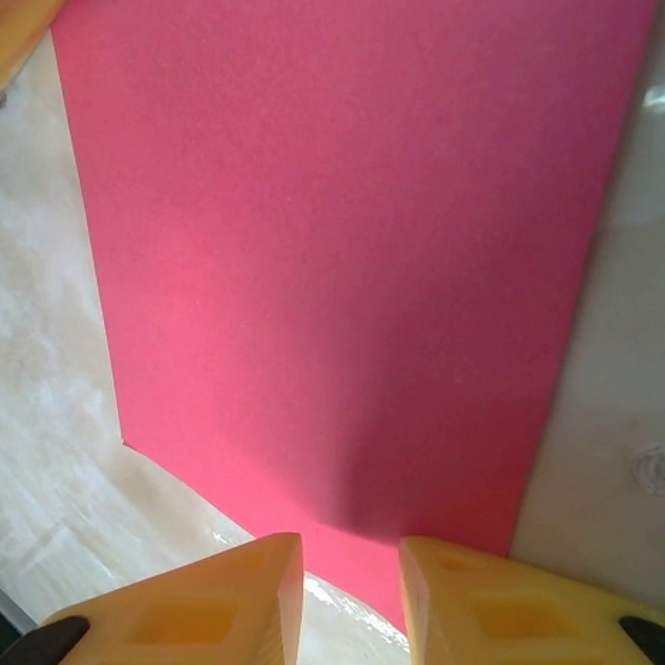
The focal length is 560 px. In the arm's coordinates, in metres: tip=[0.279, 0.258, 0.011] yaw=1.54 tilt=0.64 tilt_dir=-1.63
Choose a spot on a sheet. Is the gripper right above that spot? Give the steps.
Sheet: pixel (353, 257)
Where the gripper would land: (370, 545)
Offset right in the picture ~ -0.002 m
Offset up in the picture ~ 0.051 m
Picture right, in the arm's axes = (cos(yaw), sin(yaw)) = (cos(1.54), sin(1.54)) = (0.031, 1.000)
Picture up, in the arm's axes = (-sin(yaw), cos(yaw)) = (-1.000, 0.031)
Move = offset right * picture right + offset up * picture up = -0.002 * (0.031, 1.000) + 0.051 * (-1.000, 0.031) = (-0.051, 0.000) m
Goal = tip + move = (0.279, 0.258) + (-0.051, 0.000) = (0.228, 0.258) m
Distance to move = sqrt((-0.051)**2 + 0.000**2) = 0.051 m
Lined up (within 0.02 m)? 0.051 >= 0.02, so no
